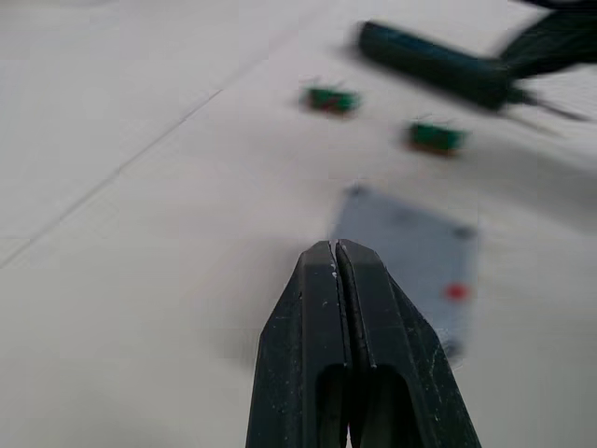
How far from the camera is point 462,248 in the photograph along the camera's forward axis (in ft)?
0.61

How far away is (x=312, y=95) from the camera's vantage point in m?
0.32

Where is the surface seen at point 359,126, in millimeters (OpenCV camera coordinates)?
(51, -82, 310)

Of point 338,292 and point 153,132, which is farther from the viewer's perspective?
point 153,132

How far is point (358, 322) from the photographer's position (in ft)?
0.21

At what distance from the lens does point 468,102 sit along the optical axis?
342 millimetres

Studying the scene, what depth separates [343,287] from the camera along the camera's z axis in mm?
73

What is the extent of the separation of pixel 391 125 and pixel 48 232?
0.27 metres

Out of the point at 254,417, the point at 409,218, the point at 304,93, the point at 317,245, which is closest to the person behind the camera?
the point at 254,417

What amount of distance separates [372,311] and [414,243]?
4.67 inches

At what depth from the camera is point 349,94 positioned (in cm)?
31.9

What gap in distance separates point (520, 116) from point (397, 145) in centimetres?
13.8

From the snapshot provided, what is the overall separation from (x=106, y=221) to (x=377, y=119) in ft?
0.74

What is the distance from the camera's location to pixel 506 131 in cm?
32.7

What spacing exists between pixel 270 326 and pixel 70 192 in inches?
9.17

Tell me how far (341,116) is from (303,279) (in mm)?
267

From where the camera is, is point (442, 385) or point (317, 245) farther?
point (317, 245)

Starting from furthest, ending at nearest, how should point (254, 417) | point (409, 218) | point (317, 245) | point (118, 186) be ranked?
point (118, 186) → point (409, 218) → point (317, 245) → point (254, 417)

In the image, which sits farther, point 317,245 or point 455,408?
point 317,245

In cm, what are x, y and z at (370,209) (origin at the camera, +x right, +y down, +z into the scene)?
(3.6, -0.7, 18.3)

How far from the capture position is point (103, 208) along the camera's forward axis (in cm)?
23.6

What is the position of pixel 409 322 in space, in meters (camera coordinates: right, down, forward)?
(0.020, 0.018, 0.065)

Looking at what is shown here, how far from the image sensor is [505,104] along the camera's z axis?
0.33 m
